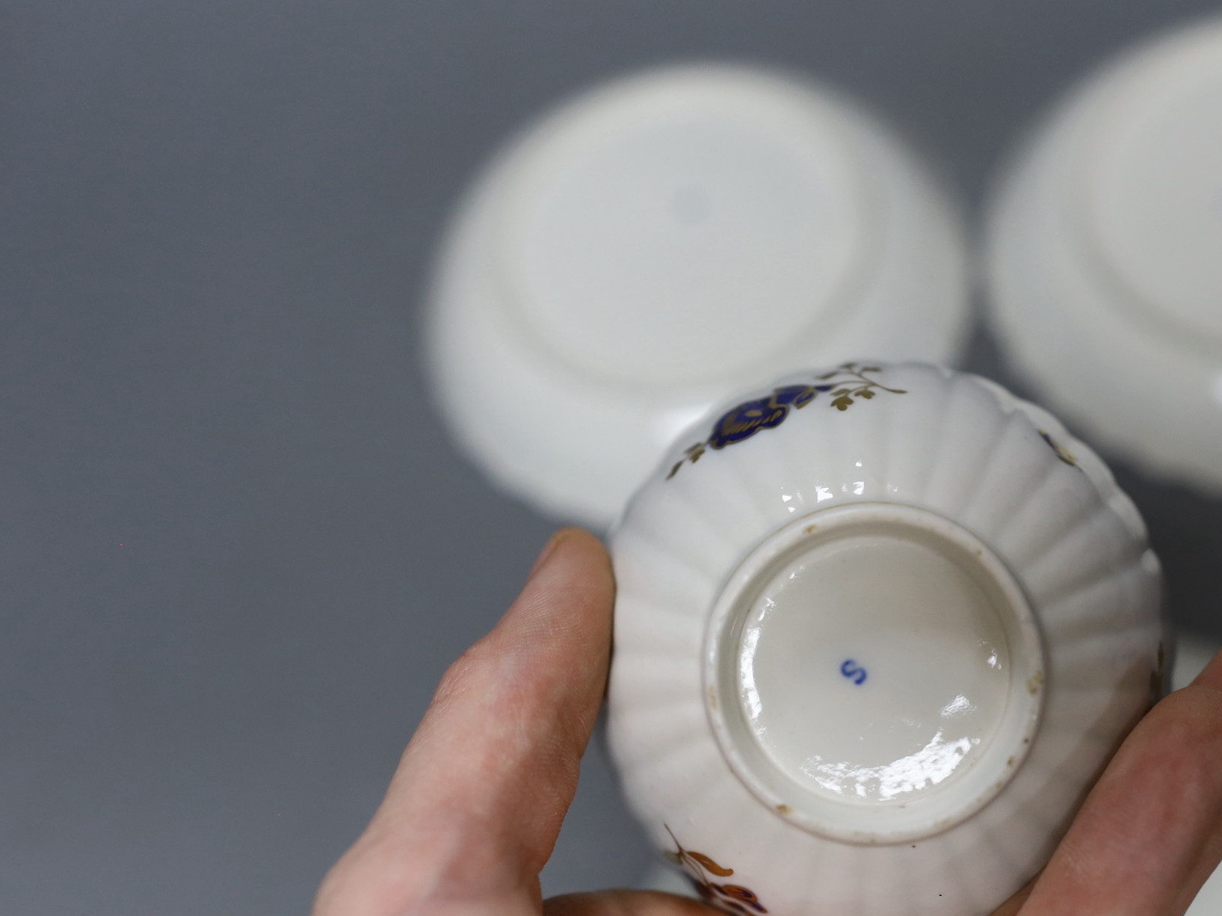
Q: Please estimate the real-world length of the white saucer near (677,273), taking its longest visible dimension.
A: about 12.4 centimeters
